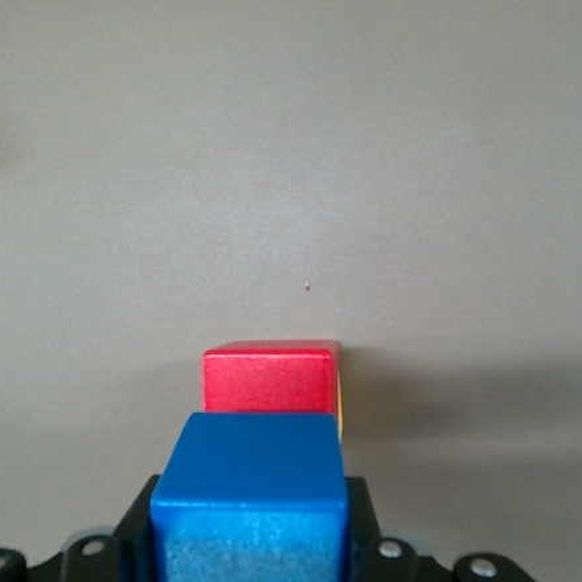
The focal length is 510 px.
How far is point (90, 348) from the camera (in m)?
0.30
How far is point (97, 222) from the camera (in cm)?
29.7
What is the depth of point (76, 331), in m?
0.30
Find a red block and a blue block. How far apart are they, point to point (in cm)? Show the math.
Red block: at (257, 376), depth ≈ 18.5 cm
Blue block: at (248, 503), depth ≈ 11.7 cm
Difference in the image plane ≈ 2.2 cm
Depth difference = 18.5 - 11.7 = 6.8 cm
Straight-line distance = sqrt(difference in the image plane^2 + depth difference^2) = sqrt(2.2^2 + 6.8^2) = 7.1 cm
